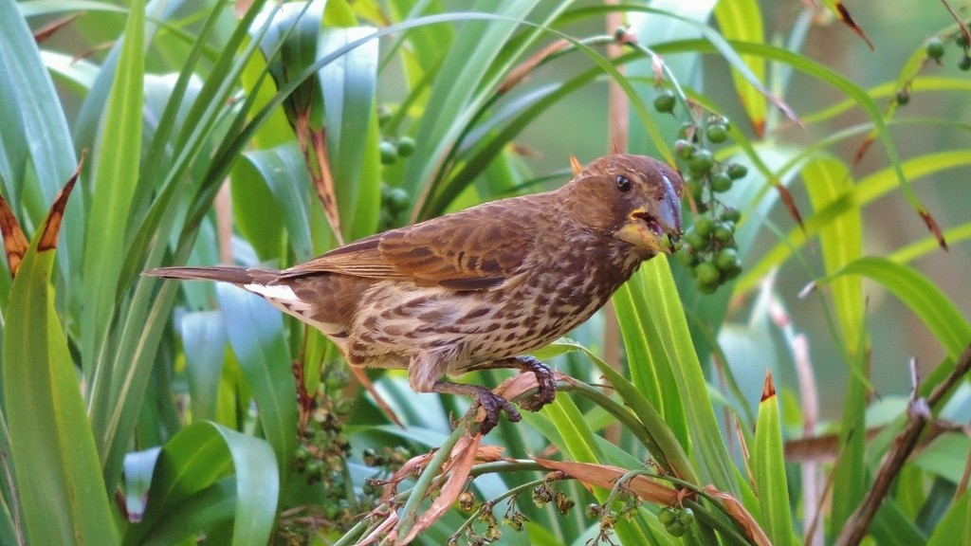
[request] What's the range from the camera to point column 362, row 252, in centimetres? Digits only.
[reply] 51.1
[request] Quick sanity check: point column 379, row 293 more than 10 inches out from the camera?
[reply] yep
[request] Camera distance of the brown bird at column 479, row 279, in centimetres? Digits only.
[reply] 48.7
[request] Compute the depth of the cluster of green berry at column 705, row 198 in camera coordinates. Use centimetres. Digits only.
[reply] 52.2
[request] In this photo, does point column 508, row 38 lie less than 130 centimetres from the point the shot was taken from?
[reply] yep
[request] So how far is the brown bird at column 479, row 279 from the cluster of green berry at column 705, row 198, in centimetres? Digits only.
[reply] 8.7
